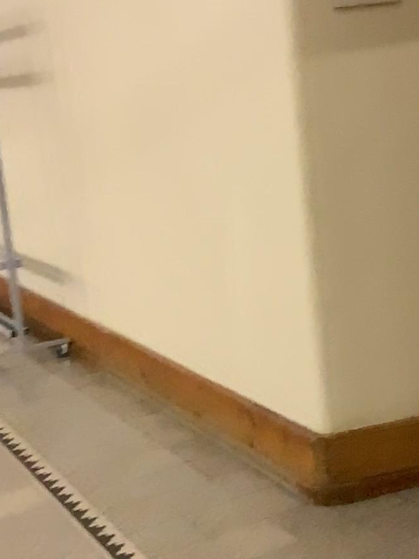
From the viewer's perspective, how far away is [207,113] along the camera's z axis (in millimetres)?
3481

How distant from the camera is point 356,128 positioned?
10.0 feet

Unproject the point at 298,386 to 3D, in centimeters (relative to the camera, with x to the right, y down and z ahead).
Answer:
(28, 34, 321)

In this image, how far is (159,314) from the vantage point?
13.8ft

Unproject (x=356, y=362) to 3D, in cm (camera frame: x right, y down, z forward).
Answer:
(46, 26, 319)

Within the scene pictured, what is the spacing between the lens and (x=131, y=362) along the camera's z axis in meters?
4.60

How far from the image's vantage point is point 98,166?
14.8 feet

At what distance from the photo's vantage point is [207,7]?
336 cm

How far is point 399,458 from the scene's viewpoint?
323 centimetres

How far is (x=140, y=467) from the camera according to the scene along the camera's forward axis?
376cm

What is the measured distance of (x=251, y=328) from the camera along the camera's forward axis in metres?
3.45
